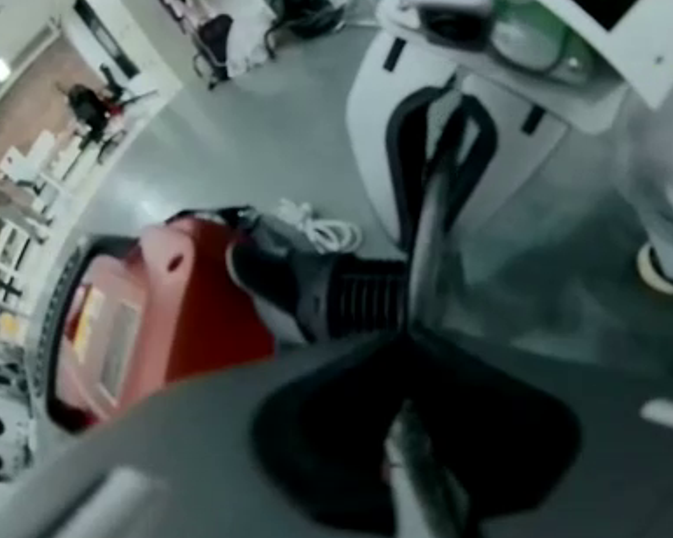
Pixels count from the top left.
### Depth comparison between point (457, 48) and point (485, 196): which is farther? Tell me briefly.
Point (485, 196), by depth.

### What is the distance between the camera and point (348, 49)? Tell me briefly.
Point (348, 49) sits about 101.1 centimetres away.

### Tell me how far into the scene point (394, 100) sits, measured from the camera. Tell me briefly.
Roughly 9.4 centimetres.

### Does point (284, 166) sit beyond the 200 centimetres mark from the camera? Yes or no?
no

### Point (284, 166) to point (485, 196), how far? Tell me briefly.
Best guess: 85.8 centimetres.

